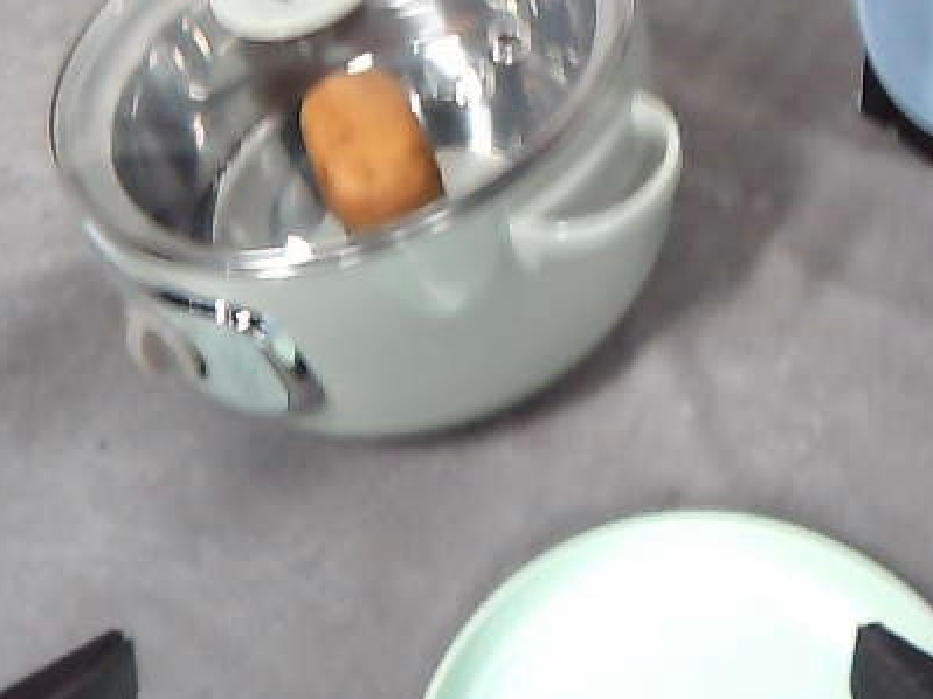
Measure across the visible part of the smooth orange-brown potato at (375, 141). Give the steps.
Actual size ≈ 4.8 cm
Edge pixels: (314, 168), (417, 123)
Size in the image = √((417 − 314)² + (168 − 123)²) = 112 px
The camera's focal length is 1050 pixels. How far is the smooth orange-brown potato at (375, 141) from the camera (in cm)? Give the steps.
Distance = focal length × actual size ÷ size in the image = 1050 × 4.8 ÷ 112 = 45.0 cm
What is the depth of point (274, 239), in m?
0.507
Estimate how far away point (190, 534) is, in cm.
47.4
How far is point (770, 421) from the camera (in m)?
0.437
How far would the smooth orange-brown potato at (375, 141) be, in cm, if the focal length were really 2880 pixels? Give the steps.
Distance = focal length × actual size ÷ size in the image = 2880 × 4.8 ÷ 112 = 123.4 cm
